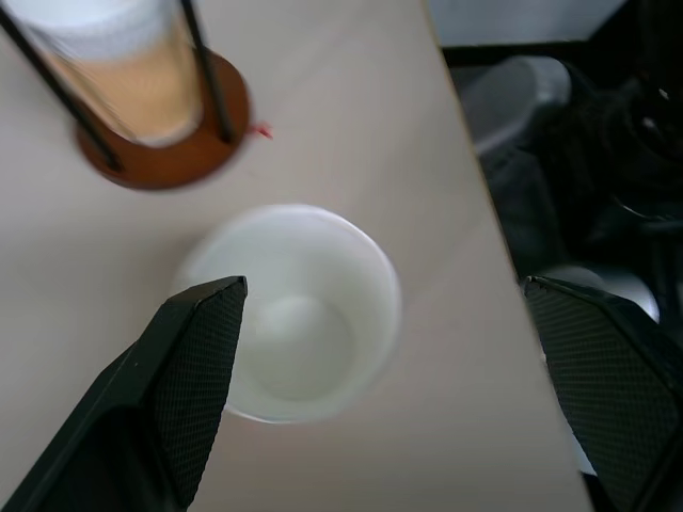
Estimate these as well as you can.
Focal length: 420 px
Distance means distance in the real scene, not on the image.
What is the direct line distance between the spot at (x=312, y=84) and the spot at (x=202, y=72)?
3.8in
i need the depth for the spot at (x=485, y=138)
18.0in
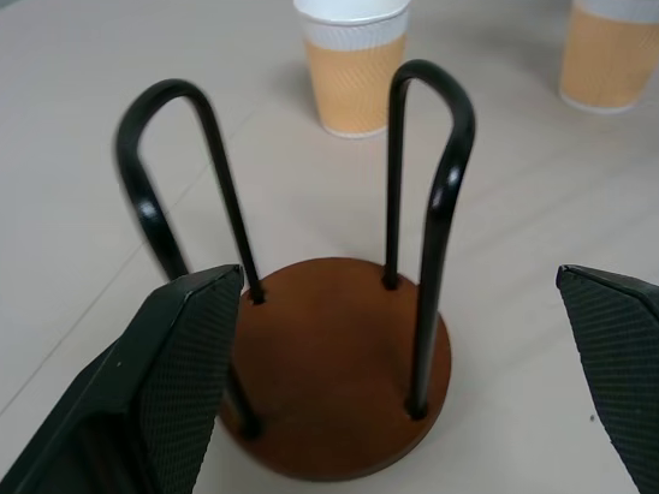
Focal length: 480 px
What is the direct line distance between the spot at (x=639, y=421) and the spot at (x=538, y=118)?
11.7in
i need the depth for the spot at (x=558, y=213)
10.4in
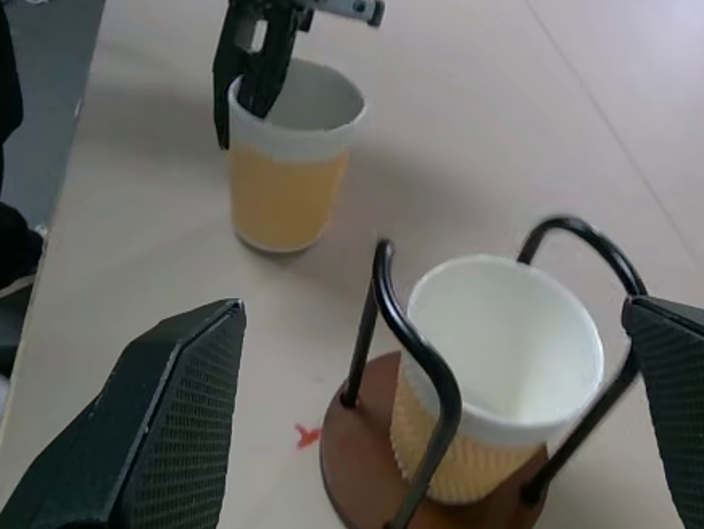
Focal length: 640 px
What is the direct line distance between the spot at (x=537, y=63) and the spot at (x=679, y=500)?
20.1in
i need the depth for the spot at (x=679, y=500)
3.4in
